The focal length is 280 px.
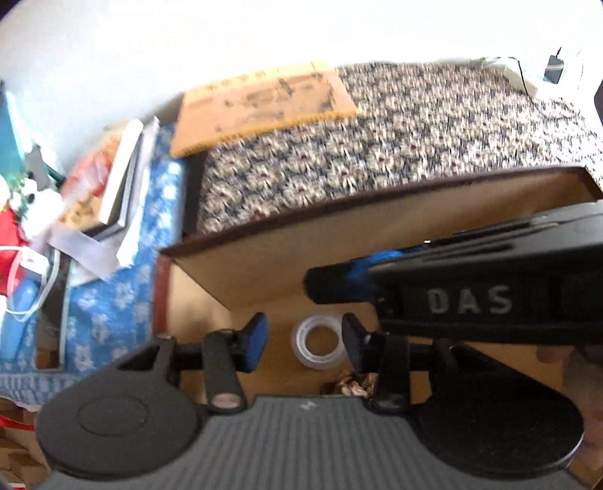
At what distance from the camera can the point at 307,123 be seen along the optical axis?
32.8 centimetres

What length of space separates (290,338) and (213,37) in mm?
443

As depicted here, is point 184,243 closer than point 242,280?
Yes

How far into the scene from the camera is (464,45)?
36.9cm

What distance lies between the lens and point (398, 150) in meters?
0.296

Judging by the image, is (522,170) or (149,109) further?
(149,109)

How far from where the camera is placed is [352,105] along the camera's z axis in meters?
0.326

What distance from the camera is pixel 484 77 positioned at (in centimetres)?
38.3

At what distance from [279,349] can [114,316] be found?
7.54 inches

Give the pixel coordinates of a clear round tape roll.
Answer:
[319, 341]

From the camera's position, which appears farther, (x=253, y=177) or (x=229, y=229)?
(x=253, y=177)

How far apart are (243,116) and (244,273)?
0.260 meters

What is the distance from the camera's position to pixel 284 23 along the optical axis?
13.10 inches

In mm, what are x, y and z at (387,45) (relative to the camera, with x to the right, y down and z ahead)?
(135, -360, 381)

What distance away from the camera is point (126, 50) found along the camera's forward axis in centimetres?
29.2

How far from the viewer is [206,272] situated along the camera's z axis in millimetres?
155

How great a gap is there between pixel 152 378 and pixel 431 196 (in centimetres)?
15.0

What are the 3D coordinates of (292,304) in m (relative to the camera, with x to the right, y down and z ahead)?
(-0.014, 0.042, 0.216)
